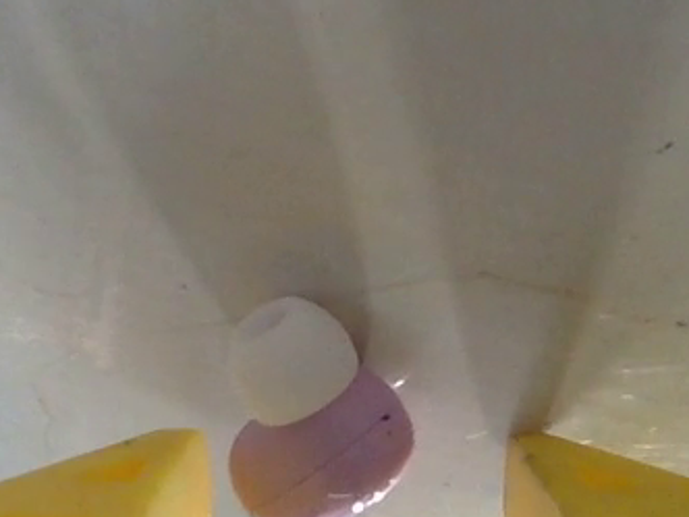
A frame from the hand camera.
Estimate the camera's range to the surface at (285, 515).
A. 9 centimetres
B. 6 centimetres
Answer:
A
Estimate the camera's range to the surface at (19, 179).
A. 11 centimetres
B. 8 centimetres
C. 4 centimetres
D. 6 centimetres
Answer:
B
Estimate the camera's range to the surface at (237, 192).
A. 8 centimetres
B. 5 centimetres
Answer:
A
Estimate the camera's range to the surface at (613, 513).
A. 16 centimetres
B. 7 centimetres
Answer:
B
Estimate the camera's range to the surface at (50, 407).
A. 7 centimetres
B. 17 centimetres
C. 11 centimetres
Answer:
C
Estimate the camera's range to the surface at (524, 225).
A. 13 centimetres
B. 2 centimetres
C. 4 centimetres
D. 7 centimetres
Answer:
D
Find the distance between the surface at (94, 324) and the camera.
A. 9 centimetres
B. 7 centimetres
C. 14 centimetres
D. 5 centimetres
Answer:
A
